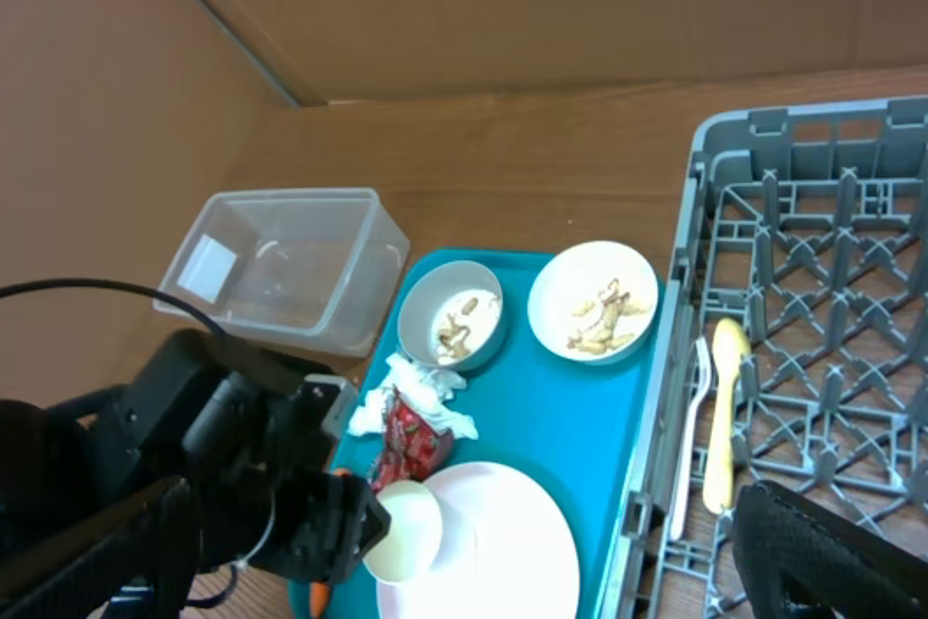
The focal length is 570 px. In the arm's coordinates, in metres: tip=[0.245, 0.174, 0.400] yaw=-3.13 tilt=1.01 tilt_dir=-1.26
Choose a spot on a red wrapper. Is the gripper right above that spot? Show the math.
Red wrapper: pixel (419, 449)
Spot straight below the gripper: (700, 597)
Gap right in the image ≈ -0.219 m
Gap up in the image ≈ 0.124 m
Image right, in the arm's axes = (cos(yaw), sin(yaw)) = (cos(-3.13), sin(-3.13)) = (-1.000, -0.012)
Image up, in the arm's axes = (-sin(yaw), cos(yaw)) = (0.012, -1.000)
Move = gap right × image right + gap up × image up = -0.219 × (-1.000, -0.012) + 0.124 × (0.012, -1.000) = (0.220, -0.121) m
Target = tip + move = (0.245, 0.174) + (0.220, -0.121) = (0.465, 0.053) m
Length of the move = √(0.220² + (-0.121)²) = 0.251 m
Lined up (within 0.02 m)? 0.251 ≥ 0.02, so no
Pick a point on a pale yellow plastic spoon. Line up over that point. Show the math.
Pale yellow plastic spoon: pixel (730, 343)
Spot straight below the gripper: (700, 597)
Gap right in the image ≈ 0.058 m
Gap up in the image ≈ 0.179 m
Image right, in the arm's axes = (cos(yaw), sin(yaw)) = (cos(-3.13), sin(-3.13)) = (-1.000, -0.012)
Image up, in the arm's axes = (-sin(yaw), cos(yaw)) = (0.012, -1.000)
Move = gap right × image right + gap up × image up = 0.058 × (-1.000, -0.012) + 0.179 × (0.012, -1.000) = (-0.056, -0.180) m
Target = tip + move = (0.245, 0.174) + (-0.056, -0.180) = (0.189, -0.006) m
Length of the move = √((-0.056)² + (-0.180)²) = 0.189 m
Lined up to begin with (within 0.02 m)? 0.189 ≥ 0.02, so no
